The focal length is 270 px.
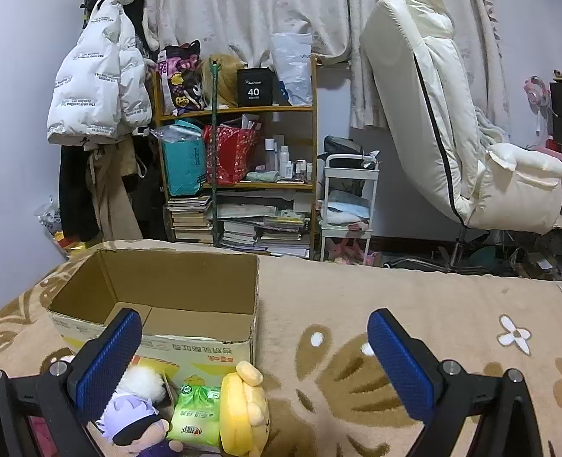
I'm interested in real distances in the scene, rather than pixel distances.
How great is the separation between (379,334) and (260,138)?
117.3 centimetres

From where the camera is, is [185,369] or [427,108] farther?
[427,108]

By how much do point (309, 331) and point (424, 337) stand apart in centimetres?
18.0

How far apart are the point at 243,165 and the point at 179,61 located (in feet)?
1.762

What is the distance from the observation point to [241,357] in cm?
22.6

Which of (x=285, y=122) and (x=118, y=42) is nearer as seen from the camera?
(x=118, y=42)

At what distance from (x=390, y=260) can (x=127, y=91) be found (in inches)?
56.35

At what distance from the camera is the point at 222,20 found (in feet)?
3.250

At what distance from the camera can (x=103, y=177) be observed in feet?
3.250

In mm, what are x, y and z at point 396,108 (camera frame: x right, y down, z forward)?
(419, -425, 829)

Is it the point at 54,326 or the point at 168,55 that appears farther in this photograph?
the point at 168,55

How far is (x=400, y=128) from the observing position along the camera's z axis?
0.860m

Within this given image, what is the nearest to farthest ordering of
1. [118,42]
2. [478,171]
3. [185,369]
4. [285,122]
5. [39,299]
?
1. [185,369]
2. [39,299]
3. [478,171]
4. [118,42]
5. [285,122]

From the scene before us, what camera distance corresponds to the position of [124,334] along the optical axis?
8.1cm

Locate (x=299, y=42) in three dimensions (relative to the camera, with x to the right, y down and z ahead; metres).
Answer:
(0.094, -0.754, 0.902)

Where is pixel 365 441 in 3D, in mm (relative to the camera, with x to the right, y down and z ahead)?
(96, 222, 207)

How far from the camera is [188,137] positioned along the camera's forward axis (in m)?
1.004

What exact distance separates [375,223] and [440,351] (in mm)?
1152

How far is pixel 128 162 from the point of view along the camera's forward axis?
106.6cm

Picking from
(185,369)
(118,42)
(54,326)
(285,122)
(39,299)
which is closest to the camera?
(185,369)

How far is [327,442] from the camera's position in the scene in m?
0.211

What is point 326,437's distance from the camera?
0.216 m

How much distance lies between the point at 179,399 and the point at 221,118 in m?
1.041
